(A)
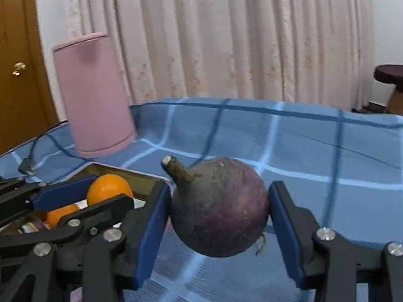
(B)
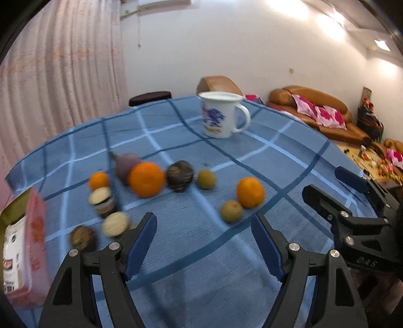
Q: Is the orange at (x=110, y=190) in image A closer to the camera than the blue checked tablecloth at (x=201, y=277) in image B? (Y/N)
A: N
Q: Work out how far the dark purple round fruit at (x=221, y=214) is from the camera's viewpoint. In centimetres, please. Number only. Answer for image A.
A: 9.6
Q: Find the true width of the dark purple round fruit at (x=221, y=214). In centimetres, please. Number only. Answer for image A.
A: 4.4
